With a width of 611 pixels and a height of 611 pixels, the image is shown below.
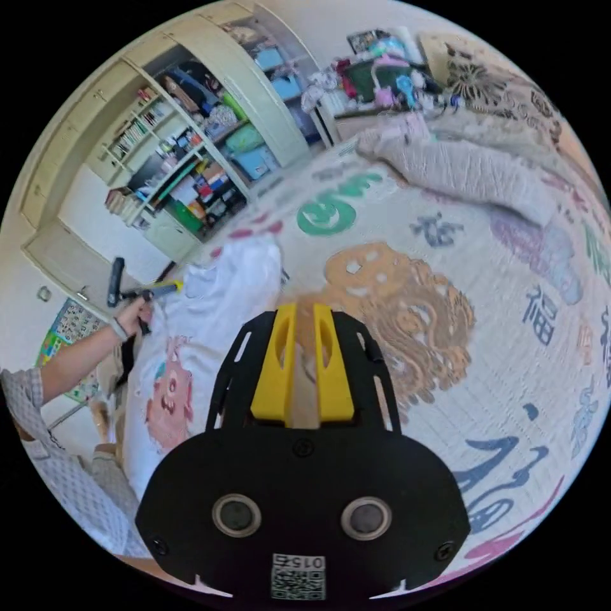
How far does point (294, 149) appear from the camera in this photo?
1.315m

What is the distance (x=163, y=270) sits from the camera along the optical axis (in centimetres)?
201.0

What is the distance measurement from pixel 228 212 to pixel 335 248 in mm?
2096

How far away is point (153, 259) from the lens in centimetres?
183.8

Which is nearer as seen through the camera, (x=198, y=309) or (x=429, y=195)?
(x=429, y=195)

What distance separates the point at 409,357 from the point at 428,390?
0.093 feet

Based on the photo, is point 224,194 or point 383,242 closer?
point 383,242

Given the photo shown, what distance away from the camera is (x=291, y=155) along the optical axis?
1347 mm

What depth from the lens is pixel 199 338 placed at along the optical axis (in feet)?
0.788

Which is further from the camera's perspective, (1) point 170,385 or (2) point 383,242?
(1) point 170,385

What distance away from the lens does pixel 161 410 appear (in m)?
0.208

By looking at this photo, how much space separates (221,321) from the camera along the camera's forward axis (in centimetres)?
23.3

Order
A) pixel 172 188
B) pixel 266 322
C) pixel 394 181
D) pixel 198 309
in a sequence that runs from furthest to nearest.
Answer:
1. pixel 172 188
2. pixel 198 309
3. pixel 394 181
4. pixel 266 322

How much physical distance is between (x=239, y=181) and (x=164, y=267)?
5.288 ft

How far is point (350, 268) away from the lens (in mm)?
181

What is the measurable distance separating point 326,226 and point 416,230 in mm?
115

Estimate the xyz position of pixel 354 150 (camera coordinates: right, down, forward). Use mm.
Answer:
(128, -404, 342)

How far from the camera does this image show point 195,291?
319 millimetres

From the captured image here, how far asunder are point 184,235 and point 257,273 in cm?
179.8

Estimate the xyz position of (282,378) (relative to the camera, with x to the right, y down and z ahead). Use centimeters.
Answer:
(-0.9, 2.9, 7.0)

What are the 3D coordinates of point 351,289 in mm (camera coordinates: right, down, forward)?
(45, -18, 168)

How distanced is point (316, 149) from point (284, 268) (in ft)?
6.305

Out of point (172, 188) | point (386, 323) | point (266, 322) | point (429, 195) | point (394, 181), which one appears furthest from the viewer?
point (172, 188)
